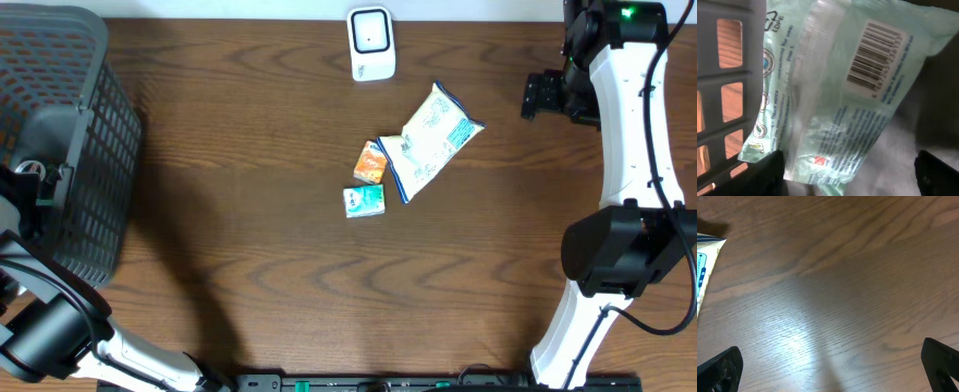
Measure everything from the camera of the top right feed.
[INFO] fingertip centering move for the pale green packet located at (836, 98) (m): left 0.00 and up 0.04
